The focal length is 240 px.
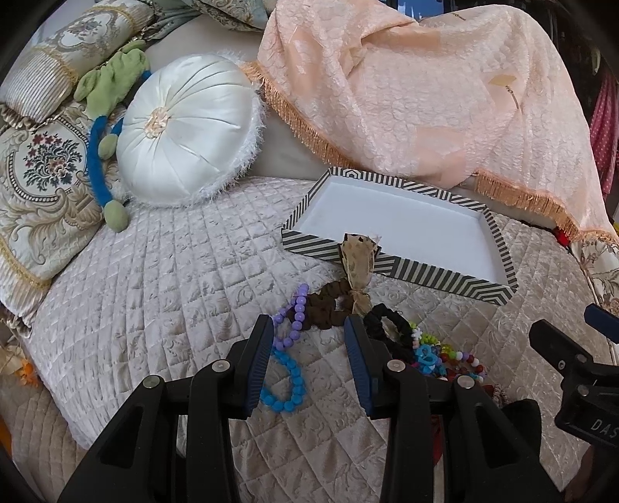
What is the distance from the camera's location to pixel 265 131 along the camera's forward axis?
0.486 m

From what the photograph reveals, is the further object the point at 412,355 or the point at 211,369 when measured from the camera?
the point at 412,355

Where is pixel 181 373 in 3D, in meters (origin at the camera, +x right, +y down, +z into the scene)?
(-0.130, 0.115, 0.195)

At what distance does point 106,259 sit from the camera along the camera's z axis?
0.324m

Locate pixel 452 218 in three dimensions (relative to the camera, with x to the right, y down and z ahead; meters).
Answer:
(0.266, -0.076, 0.383)

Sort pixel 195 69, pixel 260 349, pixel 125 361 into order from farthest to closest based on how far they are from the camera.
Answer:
pixel 195 69 → pixel 125 361 → pixel 260 349

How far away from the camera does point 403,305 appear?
0.849 ft

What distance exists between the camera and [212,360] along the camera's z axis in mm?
209

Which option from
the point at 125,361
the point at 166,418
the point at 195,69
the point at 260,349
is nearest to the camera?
the point at 166,418

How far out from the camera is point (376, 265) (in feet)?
0.919

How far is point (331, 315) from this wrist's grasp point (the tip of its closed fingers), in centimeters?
10.7

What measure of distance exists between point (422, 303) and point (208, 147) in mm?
425

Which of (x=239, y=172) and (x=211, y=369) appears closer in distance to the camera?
(x=211, y=369)

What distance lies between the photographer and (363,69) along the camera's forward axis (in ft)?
1.210

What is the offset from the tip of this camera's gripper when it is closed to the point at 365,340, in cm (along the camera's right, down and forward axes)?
(2.3, -0.1, -3.6)

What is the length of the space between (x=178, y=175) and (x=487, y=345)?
55.3cm

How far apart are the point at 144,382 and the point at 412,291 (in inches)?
11.16

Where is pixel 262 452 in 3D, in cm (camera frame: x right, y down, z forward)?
(-3.9, 15.9, 14.6)

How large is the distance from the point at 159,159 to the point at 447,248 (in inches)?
21.32

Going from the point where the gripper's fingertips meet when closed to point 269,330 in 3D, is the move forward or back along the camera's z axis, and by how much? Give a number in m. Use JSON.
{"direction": "back", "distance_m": 0.021}

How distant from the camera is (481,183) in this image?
0.384 metres

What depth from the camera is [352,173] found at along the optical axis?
1.444ft

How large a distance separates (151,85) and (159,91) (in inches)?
1.91

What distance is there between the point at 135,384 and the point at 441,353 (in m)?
0.319

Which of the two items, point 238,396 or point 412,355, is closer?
point 238,396

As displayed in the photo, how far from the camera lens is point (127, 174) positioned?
393 mm

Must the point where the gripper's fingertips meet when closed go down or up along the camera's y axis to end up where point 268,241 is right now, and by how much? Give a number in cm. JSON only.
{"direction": "up", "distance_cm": 6.2}
